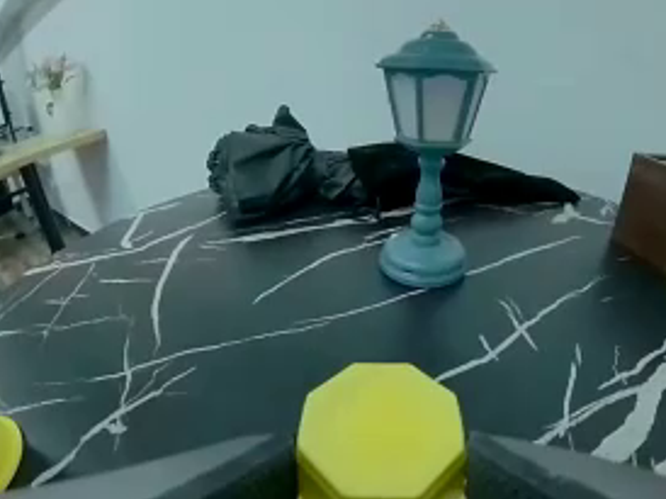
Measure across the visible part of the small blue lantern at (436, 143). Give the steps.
Real size ≈ 19.3 cm
Endpoints: (435, 23), (438, 285)
Size in pixels = √((438 − 435)² + (285 − 23)²) = 262 px
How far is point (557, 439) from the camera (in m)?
0.169
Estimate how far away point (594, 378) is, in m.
0.203
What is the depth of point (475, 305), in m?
0.270
